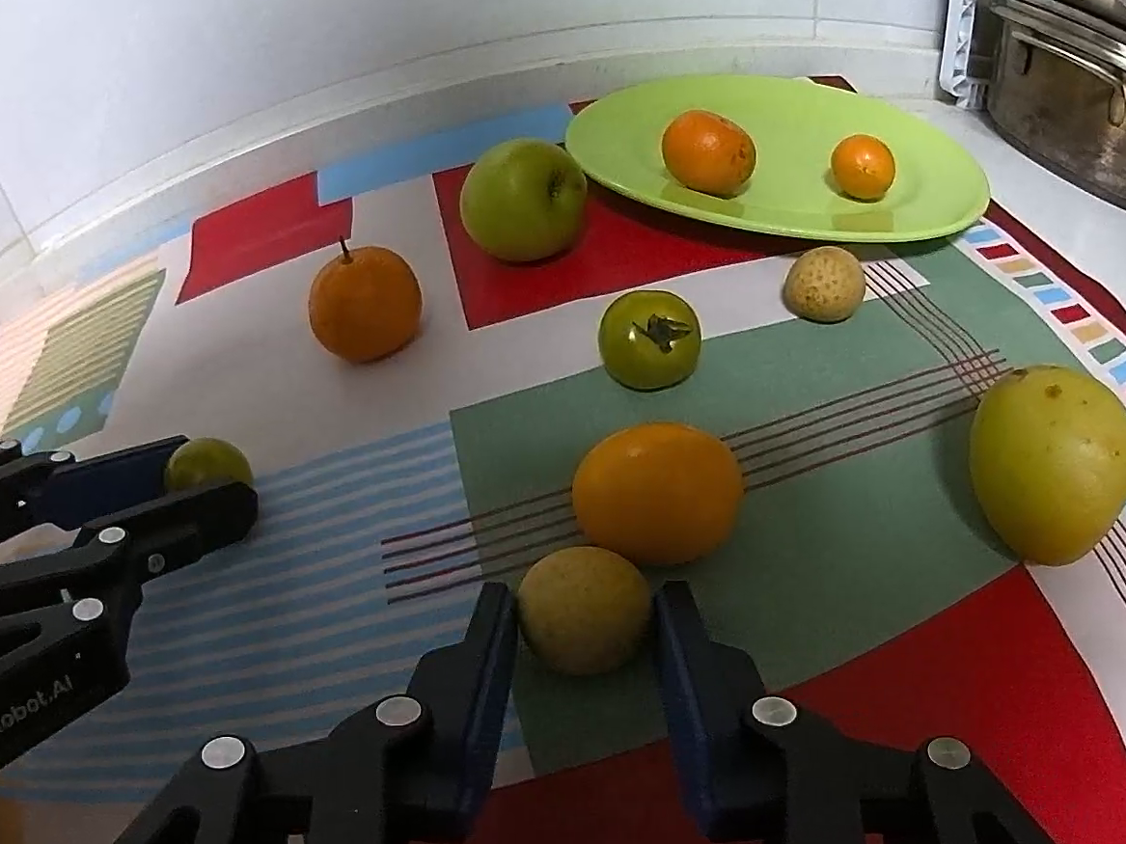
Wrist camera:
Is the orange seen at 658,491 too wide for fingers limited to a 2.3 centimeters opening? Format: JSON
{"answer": true}
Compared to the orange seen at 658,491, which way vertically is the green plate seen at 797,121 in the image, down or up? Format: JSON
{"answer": "up"}
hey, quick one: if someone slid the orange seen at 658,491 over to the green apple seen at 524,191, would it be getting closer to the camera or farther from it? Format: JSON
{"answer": "farther"}
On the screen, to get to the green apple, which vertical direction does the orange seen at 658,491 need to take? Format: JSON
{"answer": "up"}
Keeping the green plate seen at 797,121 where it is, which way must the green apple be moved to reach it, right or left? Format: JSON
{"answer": "right"}
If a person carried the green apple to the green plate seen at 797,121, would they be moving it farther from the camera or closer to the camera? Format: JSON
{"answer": "farther"}
